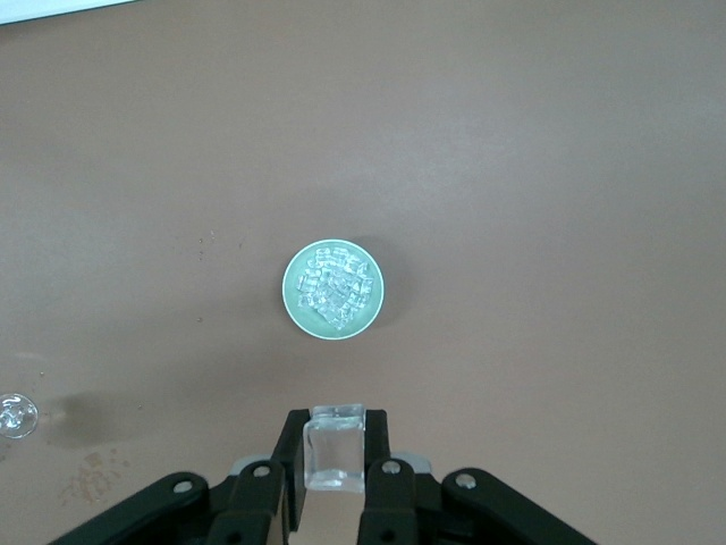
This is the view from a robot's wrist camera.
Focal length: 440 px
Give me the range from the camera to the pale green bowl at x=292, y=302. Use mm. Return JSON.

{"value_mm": 598}

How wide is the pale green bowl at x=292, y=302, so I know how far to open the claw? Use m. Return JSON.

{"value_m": 0.136}

